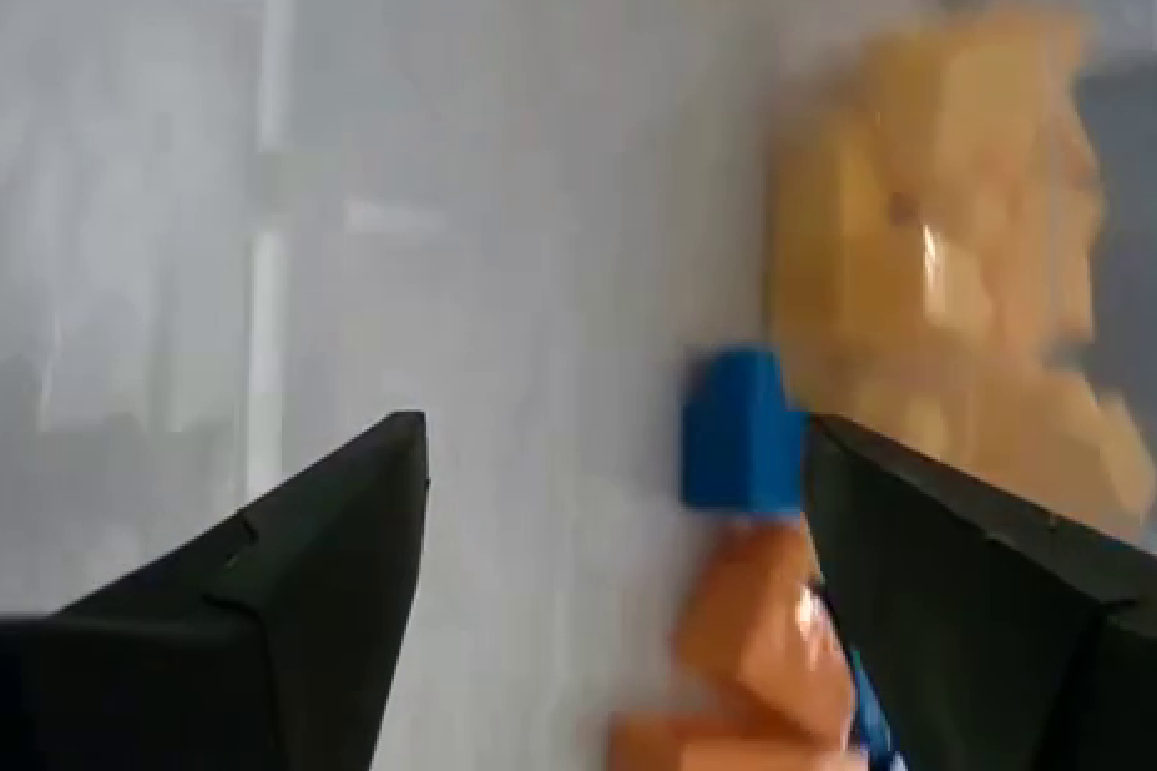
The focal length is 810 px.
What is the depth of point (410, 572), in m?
0.098
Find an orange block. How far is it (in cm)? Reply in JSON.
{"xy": [754, 637], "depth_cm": 25.6}
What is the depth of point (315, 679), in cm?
6.9
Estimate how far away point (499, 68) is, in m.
0.262
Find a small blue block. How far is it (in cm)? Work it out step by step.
Pixel: (744, 432)
Endpoints: (741, 510), (746, 348)
Apparent size = √((746 − 741)² + (510 − 348)²) = 162 px
Actual size ≈ 5.5 cm
Depth = focal length × actual size / apparent size = 810 × 5.5 / 162 = 27.5 cm
